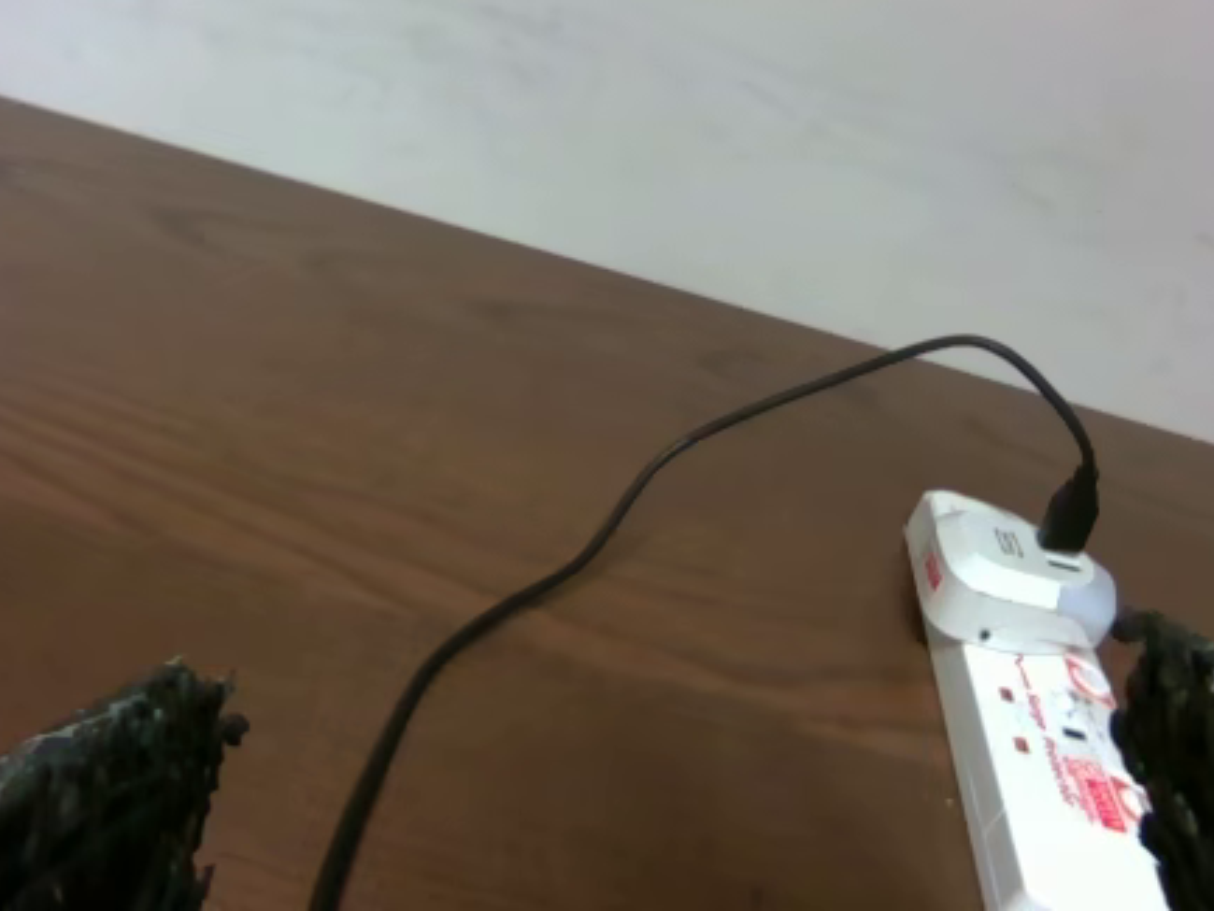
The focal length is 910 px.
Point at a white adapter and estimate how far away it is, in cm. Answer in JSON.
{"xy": [1019, 601], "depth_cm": 32.9}
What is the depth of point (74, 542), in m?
0.31
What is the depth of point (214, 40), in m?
0.58
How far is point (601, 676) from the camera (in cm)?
31.9
